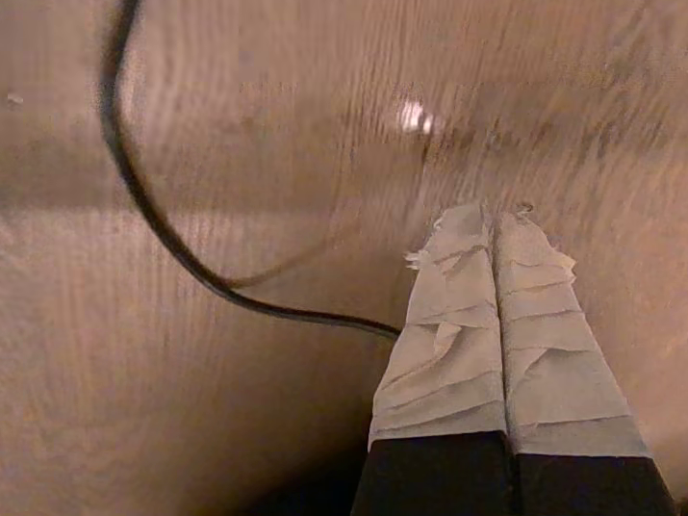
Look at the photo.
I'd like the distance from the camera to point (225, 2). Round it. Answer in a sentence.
Along the camera's viewing axis, point (225, 2) is 36 centimetres out.
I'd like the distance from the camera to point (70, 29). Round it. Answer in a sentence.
Along the camera's viewing axis, point (70, 29) is 34 centimetres out.
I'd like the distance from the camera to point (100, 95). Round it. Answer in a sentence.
Along the camera's viewing axis, point (100, 95) is 37 centimetres out.
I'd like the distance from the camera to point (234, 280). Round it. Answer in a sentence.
Along the camera's viewing axis, point (234, 280) is 49 centimetres out.
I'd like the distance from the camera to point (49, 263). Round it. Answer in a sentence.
Along the camera's viewing axis, point (49, 263) is 43 centimetres out.
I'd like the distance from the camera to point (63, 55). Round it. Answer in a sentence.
Along the camera's viewing axis, point (63, 55) is 35 centimetres out.
